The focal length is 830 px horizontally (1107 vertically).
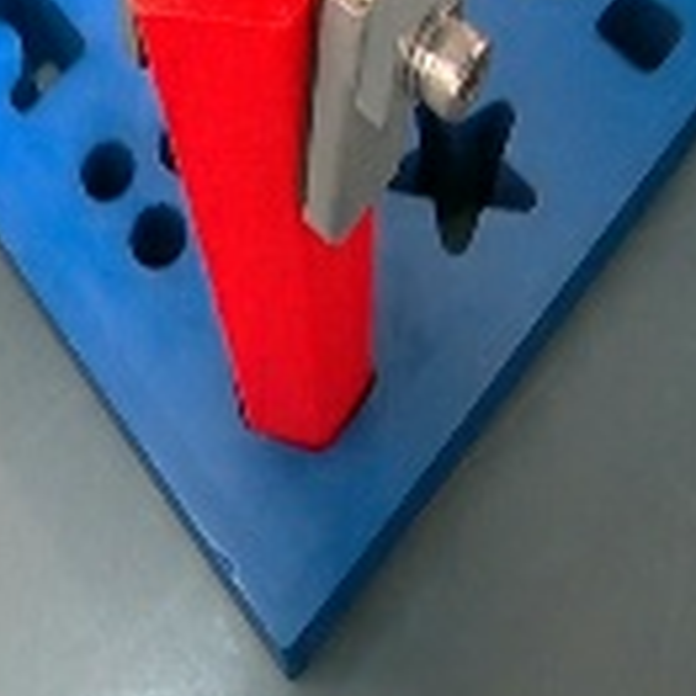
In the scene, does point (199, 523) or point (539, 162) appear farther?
point (539, 162)

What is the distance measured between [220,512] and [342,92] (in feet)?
0.444

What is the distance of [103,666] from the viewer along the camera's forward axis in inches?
10.39

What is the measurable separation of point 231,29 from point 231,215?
0.130 ft

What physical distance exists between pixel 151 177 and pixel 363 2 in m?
0.171

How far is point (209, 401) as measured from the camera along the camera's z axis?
24.0 centimetres

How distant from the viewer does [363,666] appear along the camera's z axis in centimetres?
26.8

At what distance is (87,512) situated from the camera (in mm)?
278

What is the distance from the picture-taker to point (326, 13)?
0.109 meters

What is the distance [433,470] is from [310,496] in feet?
0.129

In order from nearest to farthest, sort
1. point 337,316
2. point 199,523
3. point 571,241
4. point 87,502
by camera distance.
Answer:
point 337,316 < point 199,523 < point 571,241 < point 87,502

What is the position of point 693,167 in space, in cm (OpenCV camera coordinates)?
(12.5, -5.1, 32.6)

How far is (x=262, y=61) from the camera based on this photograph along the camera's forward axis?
0.369 feet

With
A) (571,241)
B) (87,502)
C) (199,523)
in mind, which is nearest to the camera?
(199,523)

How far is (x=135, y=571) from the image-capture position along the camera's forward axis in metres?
0.273

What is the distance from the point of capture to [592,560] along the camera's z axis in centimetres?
28.1

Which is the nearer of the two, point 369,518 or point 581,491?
point 369,518

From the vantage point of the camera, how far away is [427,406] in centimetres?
24.2

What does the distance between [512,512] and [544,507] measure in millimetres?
10

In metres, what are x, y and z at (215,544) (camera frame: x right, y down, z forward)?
(-0.037, 0.040, 0.228)

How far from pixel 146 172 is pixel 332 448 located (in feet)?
0.302

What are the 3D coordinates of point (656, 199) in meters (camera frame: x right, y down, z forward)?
(0.110, -0.041, 0.321)

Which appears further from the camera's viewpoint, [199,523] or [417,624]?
[417,624]
